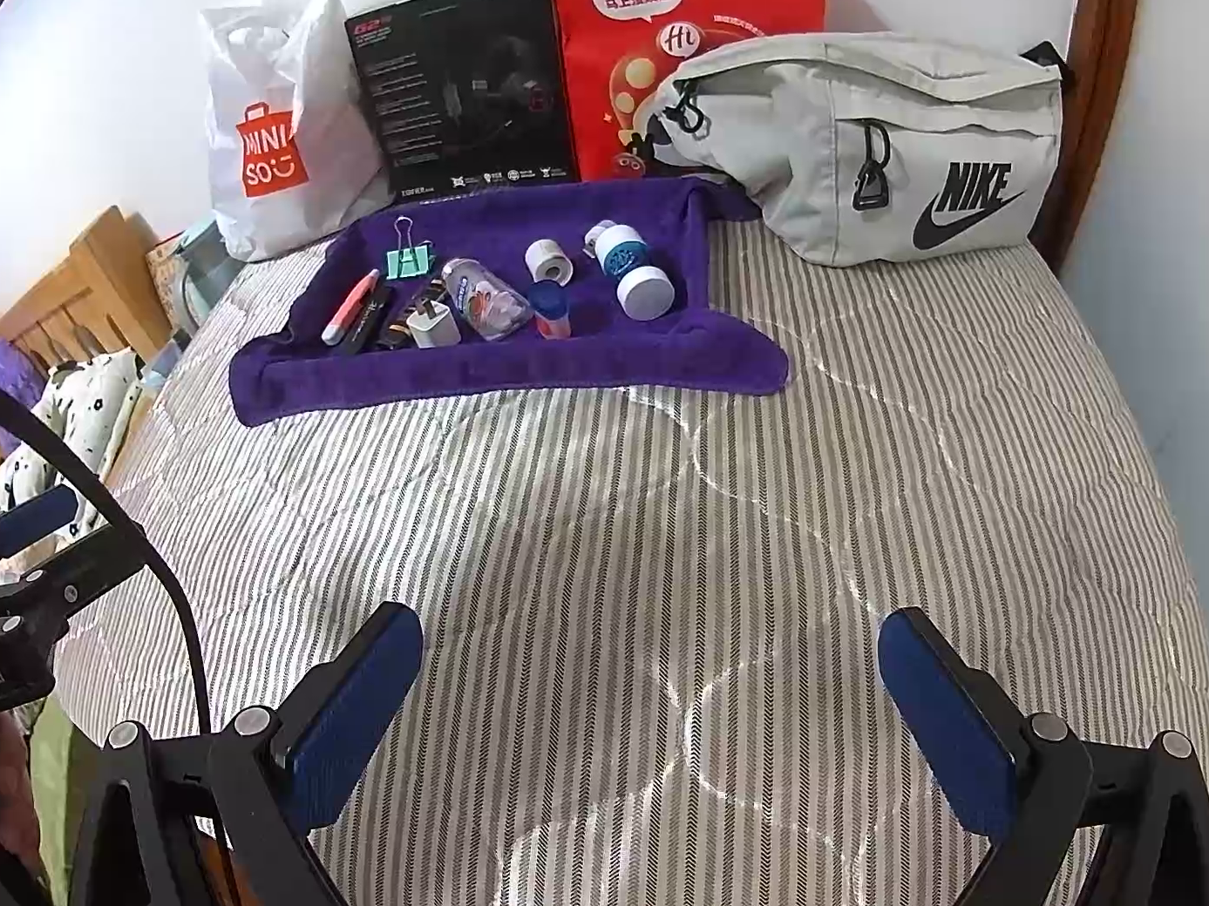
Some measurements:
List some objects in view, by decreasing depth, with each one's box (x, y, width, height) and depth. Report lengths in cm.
1. teal binder clip: [386, 216, 46, 65]; 40.9 cm
2. pink pen: [322, 269, 57, 77]; 37.9 cm
3. white tape roll: [525, 239, 48, 46]; 36.3 cm
4. clear plastic bottle: [441, 258, 91, 83]; 33.6 cm
5. purple towel: [229, 177, 559, 249]; 32.1 cm
6. white Nike waist bag: [634, 33, 428, 233]; 30.7 cm

